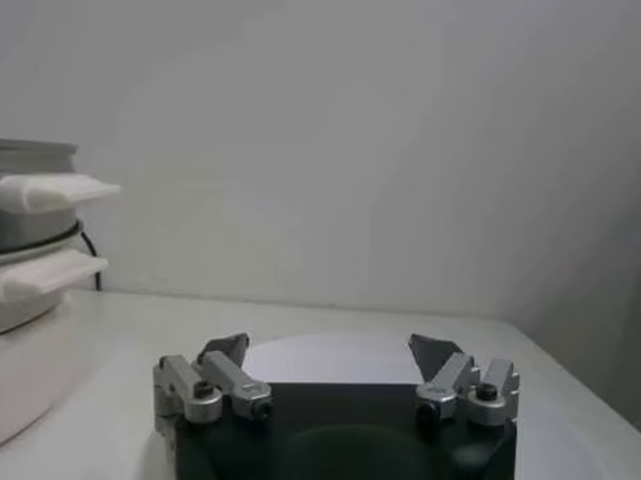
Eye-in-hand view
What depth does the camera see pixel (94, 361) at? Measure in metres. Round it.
I'd estimate 0.45 metres.

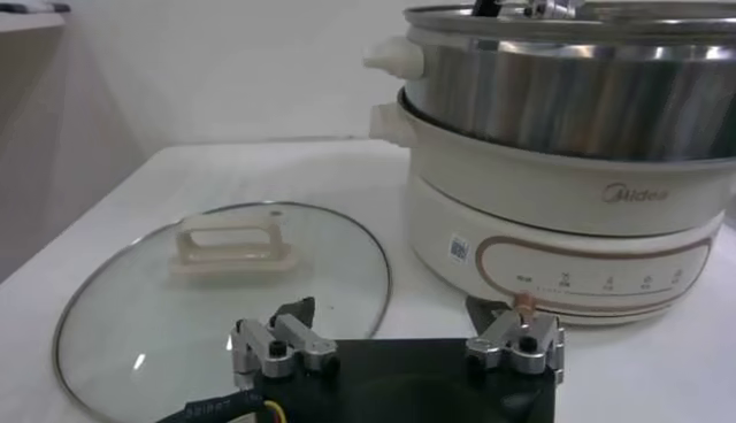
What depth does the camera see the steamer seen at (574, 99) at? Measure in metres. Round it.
I'd estimate 0.21 metres.

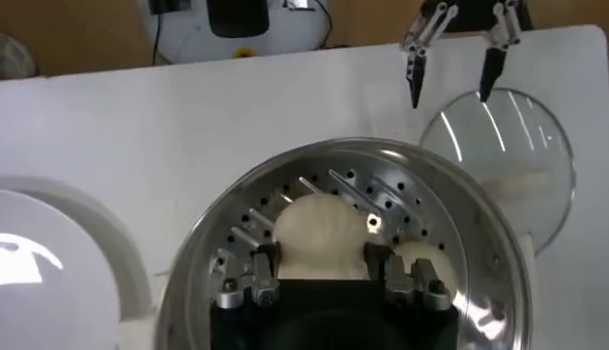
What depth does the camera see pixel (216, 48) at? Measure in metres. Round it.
I'd estimate 0.92 metres.

